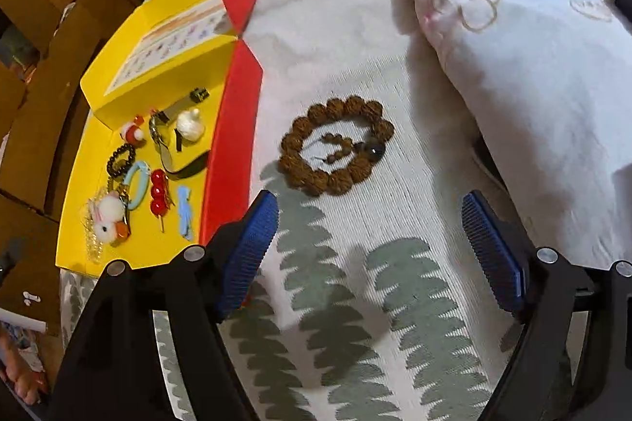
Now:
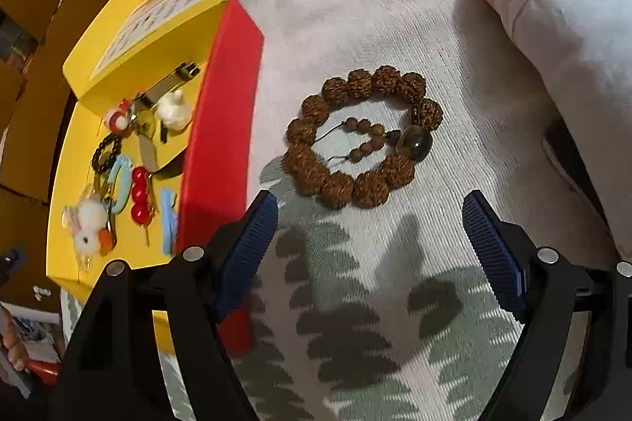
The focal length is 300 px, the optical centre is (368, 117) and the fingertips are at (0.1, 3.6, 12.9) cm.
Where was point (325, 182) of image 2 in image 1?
[309, 176]
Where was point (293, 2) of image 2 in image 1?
[287, 44]
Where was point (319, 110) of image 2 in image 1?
[305, 127]
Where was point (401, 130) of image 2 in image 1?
[364, 142]
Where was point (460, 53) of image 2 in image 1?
[410, 84]
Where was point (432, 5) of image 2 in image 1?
[391, 48]
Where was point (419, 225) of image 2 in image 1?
[375, 208]
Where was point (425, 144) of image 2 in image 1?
[380, 151]
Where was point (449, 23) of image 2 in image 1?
[402, 63]
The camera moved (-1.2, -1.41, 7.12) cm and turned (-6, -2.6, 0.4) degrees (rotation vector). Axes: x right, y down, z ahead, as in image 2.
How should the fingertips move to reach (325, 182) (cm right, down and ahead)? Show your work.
In image 1: (309, 176)
Lens distortion: small
With the camera's turn undone = (309, 176) rotated by (6, 2.6, -0.4) degrees = (324, 144)
Shift in y = 144 − 182 = -38 px
Pixels from centre = 144 − 117 = 27 px
Depth = (focal length × move down − pixels from centre × move ahead) / shift = (300 × (-1.41) − 27 × 7.12) / (-38) = (-423 − 192.24) / (-38) = -615.24 / (-38) = 16.2 cm
Right of the camera = (x − centre x) × depth / focal length = (325 − 368) × 16.2 / 300 = -2.3 cm
Down from the camera = (y − centre y) × depth / focal length = (182 − 117) × 16.2 / 300 = 3.5 cm
From the fingertips = (right, down, depth) − fingertips = (-2.3, 3.5, 16.2) − (0.1, 3.6, 12.9) = (-2.4, -0.1, 3.3) cm
Between the fingers? no
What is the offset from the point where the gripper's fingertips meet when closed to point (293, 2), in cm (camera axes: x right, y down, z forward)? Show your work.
In image 1: (287, 44)
Lens distortion: small
With the camera's turn undone = (287, 44) rotated by (6, 2.6, -0.4) degrees = (299, 11)
Shift in y = 11 − 2 = 9 px, too small to triangulate
Depth by eye ≈ 25.2 cm
Right of the camera ≈ -6.8 cm
Down from the camera ≈ -10.5 cm
From the fingertips = (right, down, depth) − fingertips = (-6.8, -10.5, 25.2) − (0.1, 3.6, 12.9) = (-6.9, -14.1, 12.3) cm
Between the fingers? no
